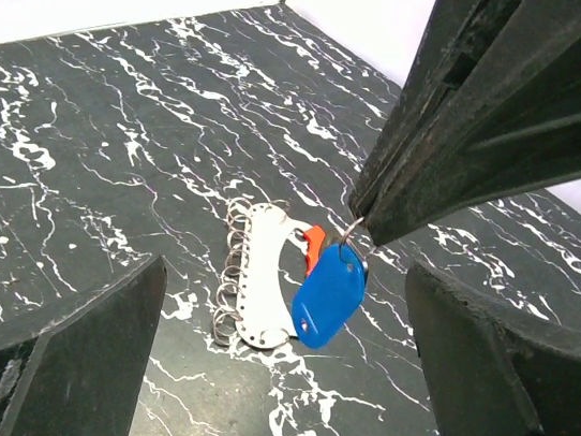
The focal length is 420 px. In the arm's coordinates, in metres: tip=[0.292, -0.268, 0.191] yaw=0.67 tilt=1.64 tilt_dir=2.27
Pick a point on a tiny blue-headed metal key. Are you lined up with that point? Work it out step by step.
Tiny blue-headed metal key: pixel (330, 294)
Spot straight below the gripper: (202, 431)
Offset right in the picture: about 0.015 m
Offset up in the picture: about -0.012 m (as if seen from straight overhead; perspective puts the point's pixel above the landing spot)
Picture right, in the arm's axes = (cos(yaw), sin(yaw)) = (cos(0.67), sin(0.67)) = (0.784, 0.621)
Picture up, in the arm's axes = (-sin(yaw), cos(yaw)) = (-0.621, 0.784)
Move = offset right * picture right + offset up * picture up = 0.015 * (0.784, 0.621) + (-0.012) * (-0.621, 0.784) = (0.019, 0.000) m
Target = tip + move = (0.292, -0.268) + (0.019, 0.000) = (0.311, -0.268) m
Length of the move = sqrt(0.019^2 + 0.000^2) = 0.019 m
Lined up (within 0.02 m)? 0.019 < 0.02, so yes
